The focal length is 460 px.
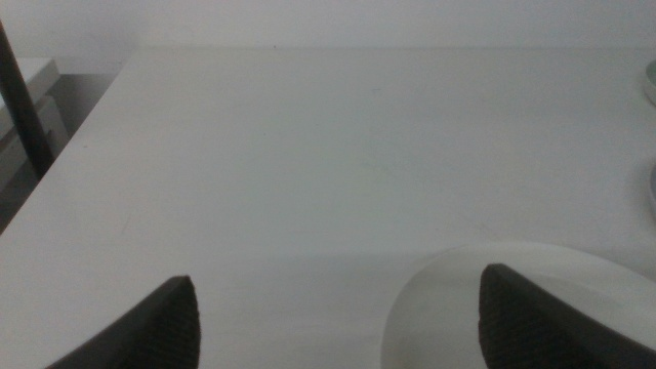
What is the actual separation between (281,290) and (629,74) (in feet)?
1.730

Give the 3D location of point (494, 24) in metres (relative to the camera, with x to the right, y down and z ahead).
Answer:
(0.217, -0.209, 0.607)

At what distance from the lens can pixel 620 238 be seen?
1.085 feet

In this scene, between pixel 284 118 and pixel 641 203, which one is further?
pixel 284 118

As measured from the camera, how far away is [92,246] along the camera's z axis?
1.044 feet

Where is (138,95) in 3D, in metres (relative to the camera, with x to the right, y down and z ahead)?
(-0.203, -0.096, 0.503)

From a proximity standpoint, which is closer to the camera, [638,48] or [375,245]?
[375,245]

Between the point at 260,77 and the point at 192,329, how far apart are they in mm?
467

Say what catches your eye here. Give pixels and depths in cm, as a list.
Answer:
- dark stand (22, 103): 37.7 cm
- white bowl (436, 308): 27.9 cm

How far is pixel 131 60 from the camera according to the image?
58.8 centimetres

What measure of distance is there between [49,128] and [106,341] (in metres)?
0.585

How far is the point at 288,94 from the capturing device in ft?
1.685

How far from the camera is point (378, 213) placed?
0.352 meters

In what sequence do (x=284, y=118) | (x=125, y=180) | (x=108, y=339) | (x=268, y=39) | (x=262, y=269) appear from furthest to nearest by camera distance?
(x=268, y=39), (x=284, y=118), (x=125, y=180), (x=262, y=269), (x=108, y=339)

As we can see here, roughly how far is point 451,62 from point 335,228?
0.354 metres

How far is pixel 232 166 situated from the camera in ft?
1.305

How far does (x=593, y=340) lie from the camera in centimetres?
7.9

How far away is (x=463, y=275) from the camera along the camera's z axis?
0.298 metres
